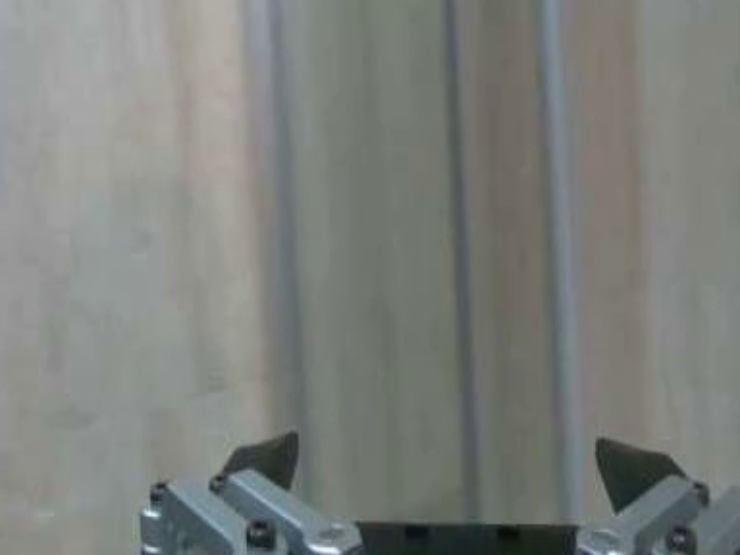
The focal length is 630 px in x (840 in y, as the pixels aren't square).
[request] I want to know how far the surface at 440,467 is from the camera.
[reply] around 595 mm
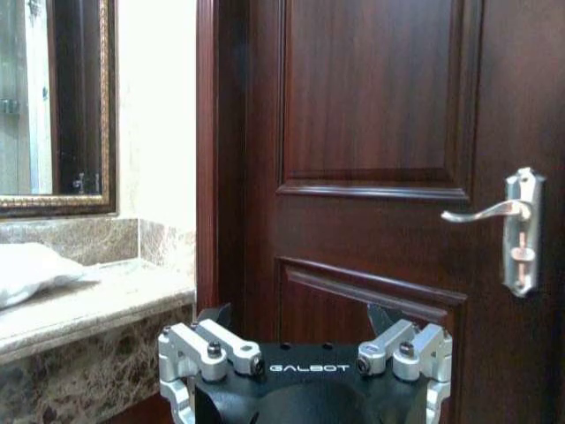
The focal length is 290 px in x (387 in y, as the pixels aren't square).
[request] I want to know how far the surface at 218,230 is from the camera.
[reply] around 786 mm
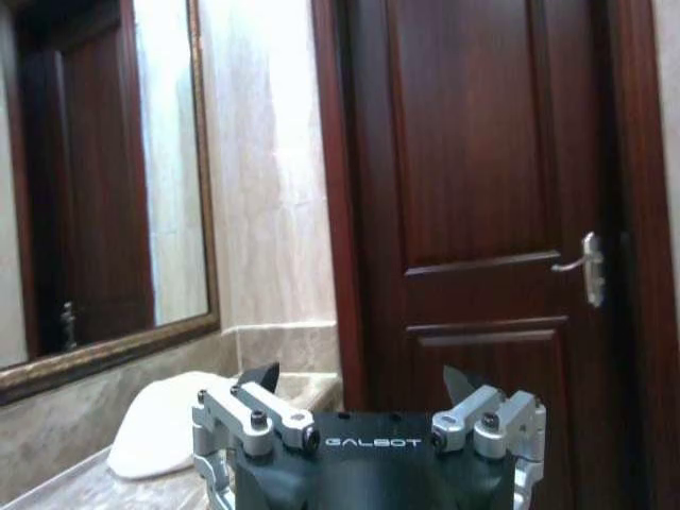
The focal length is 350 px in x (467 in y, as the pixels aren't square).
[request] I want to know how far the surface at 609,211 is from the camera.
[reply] around 894 mm
